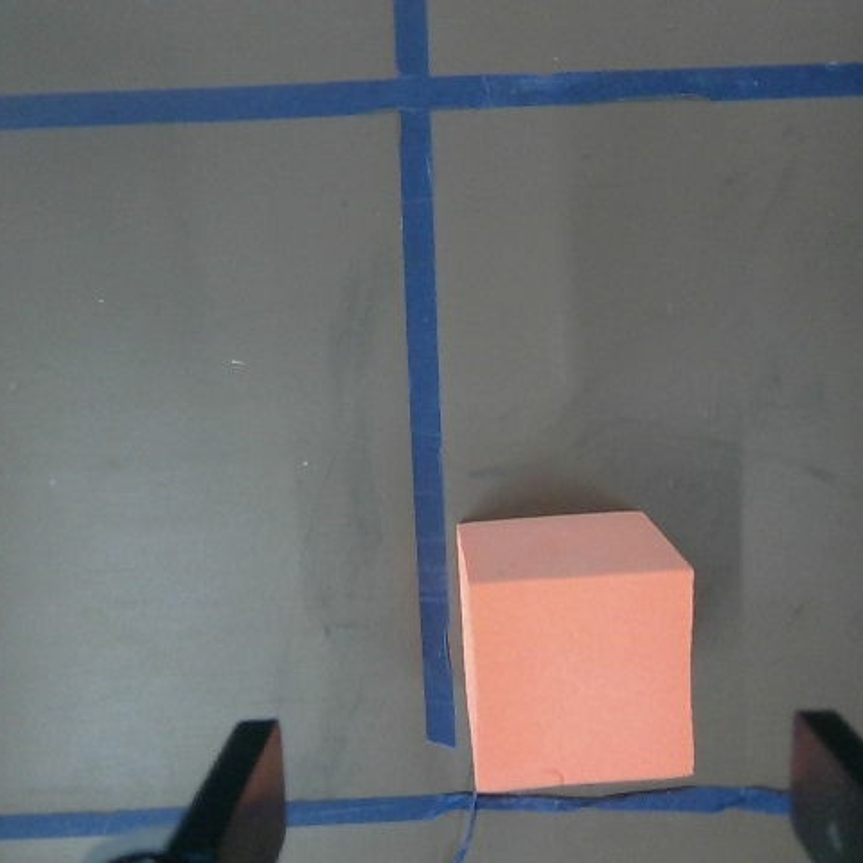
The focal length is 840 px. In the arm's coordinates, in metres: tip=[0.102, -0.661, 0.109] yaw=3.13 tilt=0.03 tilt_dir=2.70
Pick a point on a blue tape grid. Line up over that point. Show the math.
Blue tape grid: at (691, 800)
Spot straight below the gripper: (508, 622)
Offset right in the image ≈ 0.069 m
Offset up in the image ≈ -0.090 m
Image right, in the arm's axes = (cos(yaw), sin(yaw)) = (cos(3.13), sin(3.13)) = (-1.000, 0.012)
Image up, in the arm's axes = (-sin(yaw), cos(yaw)) = (-0.012, -1.000)
Move = offset right × image right + offset up × image up = 0.069 × (-1.000, 0.012) + (-0.090) × (-0.012, -1.000) = (-0.068, 0.091) m
Target = tip + move = (0.102, -0.661) + (-0.068, 0.091) = (0.034, -0.570) m
Distance to move = √((-0.068)² + 0.091²) = 0.114 m
Lined up before the move (within 0.02 m)? 0.114 ≥ 0.02, so no
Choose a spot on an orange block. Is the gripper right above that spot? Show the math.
Orange block: at (576, 601)
Spot straight below the gripper: (508, 622)
Offset right in the image ≈ 0.018 m
Offset up in the image ≈ 0.005 m
Image right, in the arm's axes = (cos(yaw), sin(yaw)) = (cos(3.13), sin(3.13)) = (-1.000, 0.012)
Image up, in the arm's axes = (-sin(yaw), cos(yaw)) = (-0.012, -1.000)
Move = offset right × image right + offset up × image up = 0.018 × (-1.000, 0.012) + 0.005 × (-0.012, -1.000) = (-0.018, -0.005) m
Target = tip + move = (0.102, -0.661) + (-0.018, -0.005) = (0.084, -0.666) m
Distance to move = √((-0.018)² + (-0.005)²) = 0.019 m
Lined up (within 0.02 m)? 0.019 < 0.02, so yes
